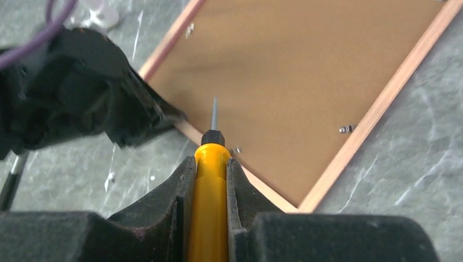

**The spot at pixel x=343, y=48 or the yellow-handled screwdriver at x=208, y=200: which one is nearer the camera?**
the yellow-handled screwdriver at x=208, y=200

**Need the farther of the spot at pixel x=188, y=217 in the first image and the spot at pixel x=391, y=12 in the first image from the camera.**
the spot at pixel x=391, y=12 in the first image

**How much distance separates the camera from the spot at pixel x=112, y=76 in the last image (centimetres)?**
23.2 centimeters

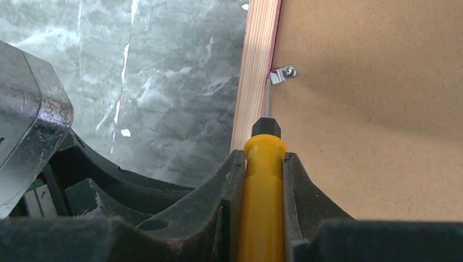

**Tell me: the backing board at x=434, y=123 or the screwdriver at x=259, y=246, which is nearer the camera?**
the screwdriver

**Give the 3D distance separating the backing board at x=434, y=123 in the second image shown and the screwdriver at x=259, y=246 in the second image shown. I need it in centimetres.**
14.1 centimeters

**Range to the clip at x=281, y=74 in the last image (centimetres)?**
20.0 centimeters

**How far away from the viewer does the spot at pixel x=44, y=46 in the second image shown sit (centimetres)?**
25.5 centimeters

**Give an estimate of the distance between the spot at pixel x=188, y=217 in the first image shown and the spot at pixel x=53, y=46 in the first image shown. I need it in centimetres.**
18.3 centimeters

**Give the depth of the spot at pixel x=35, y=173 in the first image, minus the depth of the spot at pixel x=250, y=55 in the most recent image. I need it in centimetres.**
32.5 centimeters

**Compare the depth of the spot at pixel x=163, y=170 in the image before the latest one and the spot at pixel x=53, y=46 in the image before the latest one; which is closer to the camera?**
the spot at pixel x=53, y=46 in the image before the latest one

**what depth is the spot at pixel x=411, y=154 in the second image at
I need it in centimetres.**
19.4 centimeters

